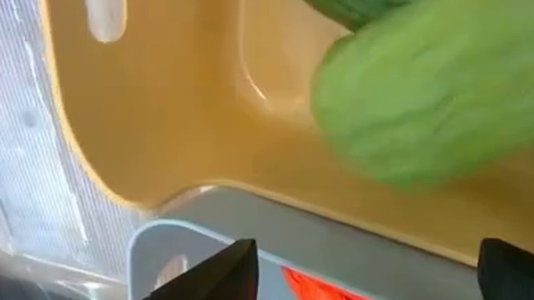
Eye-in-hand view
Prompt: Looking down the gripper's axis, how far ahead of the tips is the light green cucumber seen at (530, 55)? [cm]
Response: 1.1 centimetres

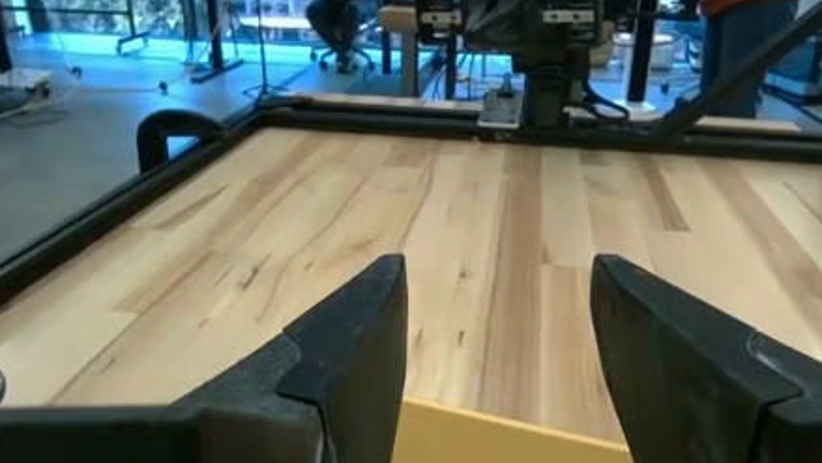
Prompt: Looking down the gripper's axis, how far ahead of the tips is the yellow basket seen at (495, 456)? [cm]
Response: 7.1 centimetres

